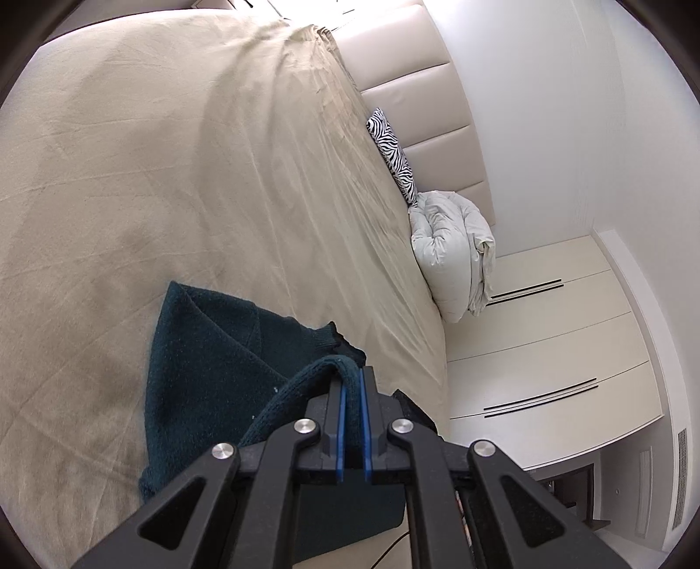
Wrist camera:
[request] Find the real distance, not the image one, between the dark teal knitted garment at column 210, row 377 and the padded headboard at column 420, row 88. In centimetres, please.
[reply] 170.6 cm
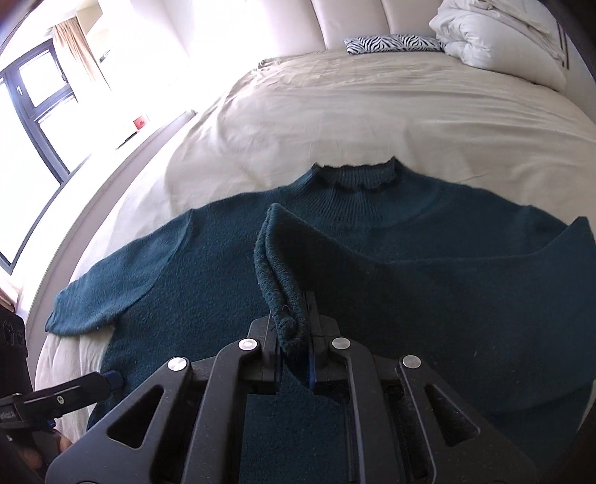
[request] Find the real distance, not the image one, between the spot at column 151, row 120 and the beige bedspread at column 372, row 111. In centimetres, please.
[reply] 221.4 cm
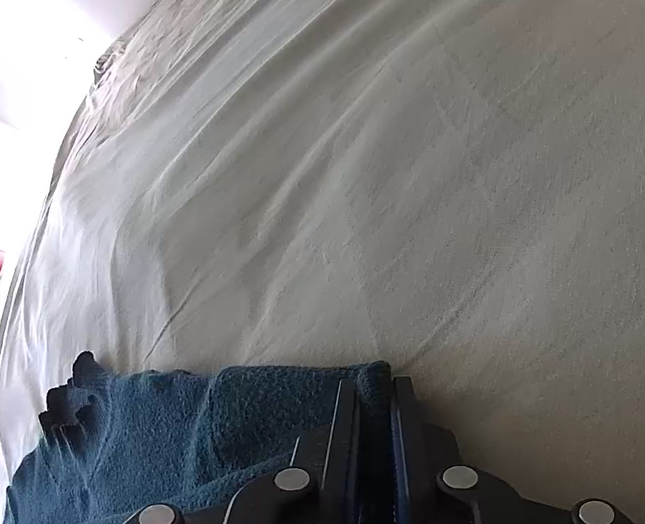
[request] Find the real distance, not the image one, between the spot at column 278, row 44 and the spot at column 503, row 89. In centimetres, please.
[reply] 18.4 cm
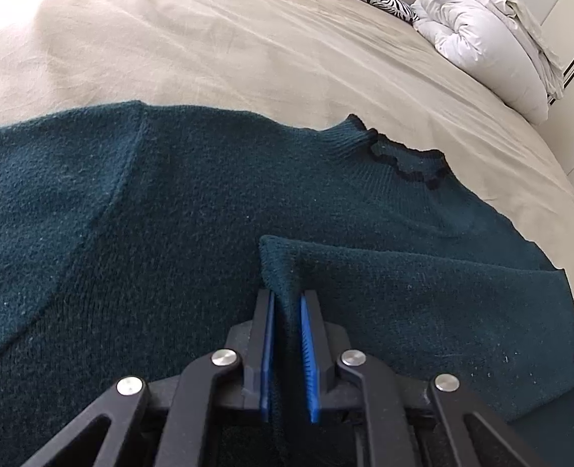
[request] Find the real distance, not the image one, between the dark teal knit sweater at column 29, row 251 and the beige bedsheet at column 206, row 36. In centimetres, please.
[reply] 24.4 cm
